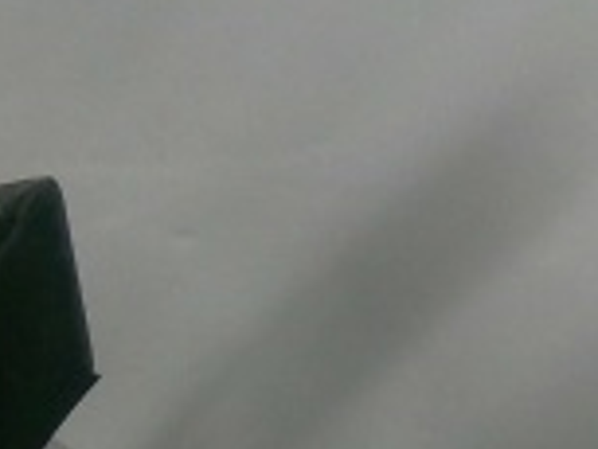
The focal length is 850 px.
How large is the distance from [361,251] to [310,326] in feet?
0.06

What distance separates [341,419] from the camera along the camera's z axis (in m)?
0.17

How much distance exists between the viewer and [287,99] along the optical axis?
16.0 centimetres

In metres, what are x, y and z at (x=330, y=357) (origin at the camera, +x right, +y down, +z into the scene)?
(0.007, 0.026, 0.169)

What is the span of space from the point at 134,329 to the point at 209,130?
42 mm

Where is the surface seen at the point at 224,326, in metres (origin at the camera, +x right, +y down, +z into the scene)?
(-0.014, 0.020, 0.170)

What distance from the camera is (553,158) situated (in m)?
0.16

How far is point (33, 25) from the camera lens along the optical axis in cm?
16.3

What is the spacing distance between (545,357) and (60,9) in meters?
0.11

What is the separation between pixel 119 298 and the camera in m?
0.17

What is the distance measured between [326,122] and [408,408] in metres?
0.06

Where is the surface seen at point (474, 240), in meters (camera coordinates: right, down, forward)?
(0.034, 0.003, 0.161)

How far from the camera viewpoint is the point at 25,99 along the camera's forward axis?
0.17 meters

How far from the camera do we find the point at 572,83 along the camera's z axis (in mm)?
154

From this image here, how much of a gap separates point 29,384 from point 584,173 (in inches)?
4.33

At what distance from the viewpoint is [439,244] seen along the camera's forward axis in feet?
0.53

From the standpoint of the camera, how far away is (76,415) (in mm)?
176

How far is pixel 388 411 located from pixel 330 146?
5.5 centimetres
